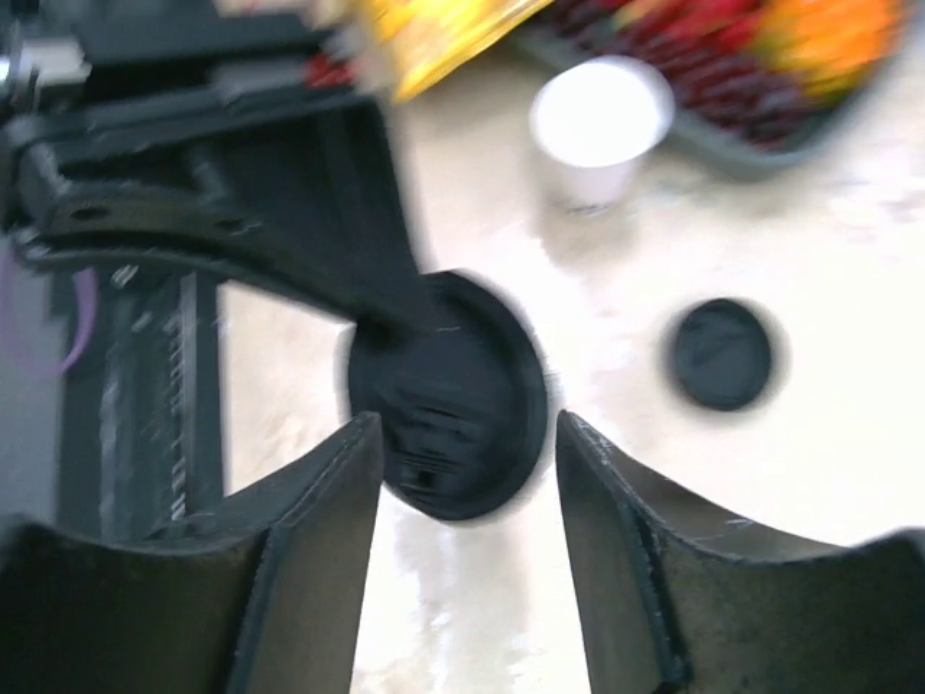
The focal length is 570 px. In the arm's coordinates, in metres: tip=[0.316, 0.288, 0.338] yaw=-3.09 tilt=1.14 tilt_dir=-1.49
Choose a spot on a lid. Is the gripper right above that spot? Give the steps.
Lid: pixel (720, 362)
Where the gripper would land: (481, 447)
Offset right in the image ≈ 0.183 m
Offset up in the image ≈ 0.096 m
Image right, in the arm's axes = (cos(yaw), sin(yaw)) = (cos(-3.09), sin(-3.09)) = (-0.999, -0.052)
Image up, in the arm's axes = (-sin(yaw), cos(yaw)) = (0.052, -0.999)
Move = offset right × image right + offset up × image up = 0.183 × (-0.999, -0.052) + 0.096 × (0.052, -0.999) = (-0.178, -0.105) m
Target = tip + move = (0.316, 0.288) + (-0.178, -0.105) = (0.138, 0.183) m
Distance to move = √((-0.178)² + (-0.105)²) = 0.207 m
Lined up (within 0.02 m)? 0.207 ≥ 0.02, so no
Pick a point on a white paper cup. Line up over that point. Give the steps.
White paper cup: pixel (601, 114)
Where the gripper would land: (481, 447)
Offset right in the image ≈ 0.082 m
Offset up in the image ≈ 0.261 m
Image right, in the arm's axes = (cos(yaw), sin(yaw)) = (cos(-3.09), sin(-3.09)) = (-0.999, -0.052)
Image up, in the arm's axes = (-sin(yaw), cos(yaw)) = (0.052, -0.999)
Move = offset right × image right + offset up × image up = 0.082 × (-0.999, -0.052) + 0.261 × (0.052, -0.999) = (-0.068, -0.265) m
Target = tip + move = (0.316, 0.288) + (-0.068, -0.265) = (0.248, 0.023) m
Distance to move = √((-0.068)² + (-0.265)²) = 0.274 m
Lined up before the move (within 0.02 m)? 0.274 ≥ 0.02, so no
